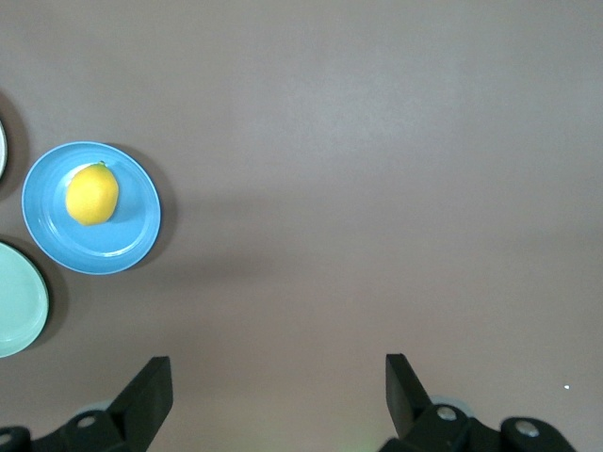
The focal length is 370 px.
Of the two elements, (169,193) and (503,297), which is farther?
(503,297)

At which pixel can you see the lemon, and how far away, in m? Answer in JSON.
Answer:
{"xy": [92, 195], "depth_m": 0.492}

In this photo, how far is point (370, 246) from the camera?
587 mm

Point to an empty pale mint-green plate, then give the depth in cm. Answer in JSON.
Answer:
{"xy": [14, 301], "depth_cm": 56.6}

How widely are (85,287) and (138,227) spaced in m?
0.141

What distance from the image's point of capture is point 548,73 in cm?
54.4

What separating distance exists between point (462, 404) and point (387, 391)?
24.35 inches

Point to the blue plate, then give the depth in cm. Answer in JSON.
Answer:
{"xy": [123, 236], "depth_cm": 55.7}

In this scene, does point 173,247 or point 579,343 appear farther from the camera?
point 579,343

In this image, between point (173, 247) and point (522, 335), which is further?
point (522, 335)

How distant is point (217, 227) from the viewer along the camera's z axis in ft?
1.874

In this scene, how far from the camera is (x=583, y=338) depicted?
63.6cm

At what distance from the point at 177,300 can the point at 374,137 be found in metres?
0.407

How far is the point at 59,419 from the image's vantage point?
24.52 inches

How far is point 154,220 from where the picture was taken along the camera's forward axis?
54.9 cm

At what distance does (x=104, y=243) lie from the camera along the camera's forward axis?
1.828 ft

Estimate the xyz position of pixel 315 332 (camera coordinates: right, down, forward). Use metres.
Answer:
(0.019, 0.177, 0.613)

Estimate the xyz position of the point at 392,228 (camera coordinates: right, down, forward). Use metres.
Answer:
(0.141, 0.001, 0.583)

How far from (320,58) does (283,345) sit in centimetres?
45.6

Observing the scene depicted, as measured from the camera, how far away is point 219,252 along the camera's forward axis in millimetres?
579
